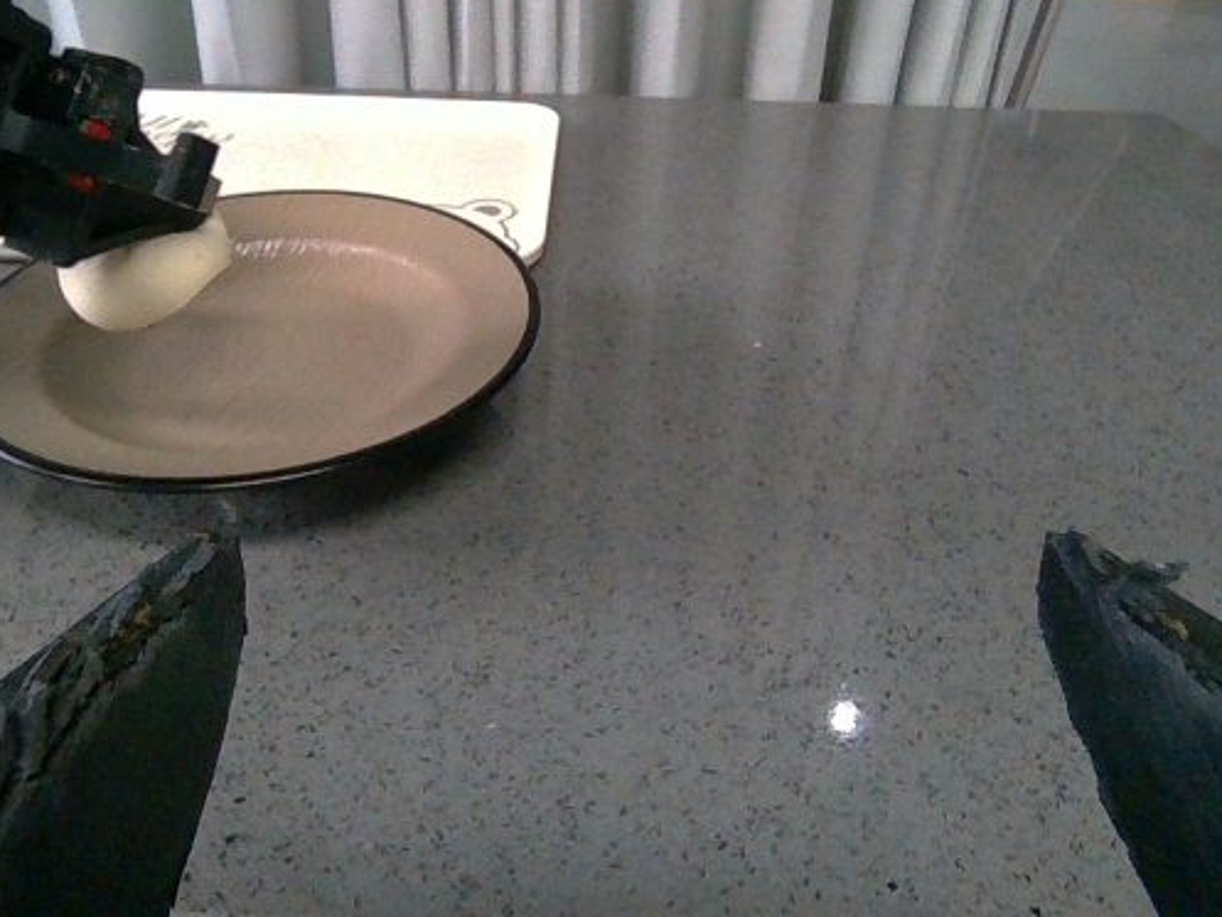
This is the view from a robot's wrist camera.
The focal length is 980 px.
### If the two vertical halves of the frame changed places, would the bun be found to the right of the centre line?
yes

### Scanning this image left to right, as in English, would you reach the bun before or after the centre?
before

